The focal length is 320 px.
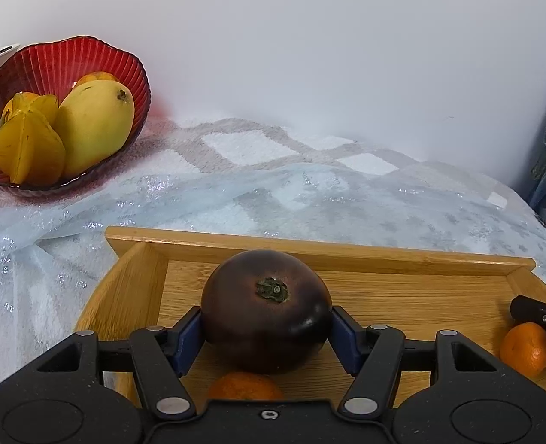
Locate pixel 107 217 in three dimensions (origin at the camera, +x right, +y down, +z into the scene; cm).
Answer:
(-12.2, -0.4, 21.5)

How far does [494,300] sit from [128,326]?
0.278 metres

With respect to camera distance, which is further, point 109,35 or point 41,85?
point 109,35

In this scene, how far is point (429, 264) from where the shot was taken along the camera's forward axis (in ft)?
0.740

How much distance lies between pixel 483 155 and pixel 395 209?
1.210 ft

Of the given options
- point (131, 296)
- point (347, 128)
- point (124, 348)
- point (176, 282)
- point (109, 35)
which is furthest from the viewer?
point (347, 128)

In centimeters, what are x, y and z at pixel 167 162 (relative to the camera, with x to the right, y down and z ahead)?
(-10.9, -6.3, 31.8)

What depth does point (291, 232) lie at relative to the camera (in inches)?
10.28

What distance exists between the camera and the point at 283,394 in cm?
15.0

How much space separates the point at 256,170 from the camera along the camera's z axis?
32.3cm

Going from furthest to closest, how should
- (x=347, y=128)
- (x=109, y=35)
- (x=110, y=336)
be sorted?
(x=347, y=128) > (x=109, y=35) > (x=110, y=336)

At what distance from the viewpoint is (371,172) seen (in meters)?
0.386

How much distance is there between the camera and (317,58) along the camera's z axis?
1.330 feet

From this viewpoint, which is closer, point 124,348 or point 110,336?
point 124,348

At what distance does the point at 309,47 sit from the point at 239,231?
0.979 ft

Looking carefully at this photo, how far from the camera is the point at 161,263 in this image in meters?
0.195

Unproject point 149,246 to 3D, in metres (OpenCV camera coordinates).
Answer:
(-0.078, 0.015, 0.190)

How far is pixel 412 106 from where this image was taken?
1.501 feet

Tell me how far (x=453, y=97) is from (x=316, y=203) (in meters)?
0.353

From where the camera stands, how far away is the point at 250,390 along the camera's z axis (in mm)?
122

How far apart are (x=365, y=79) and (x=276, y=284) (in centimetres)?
40.1

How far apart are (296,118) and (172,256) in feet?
1.105
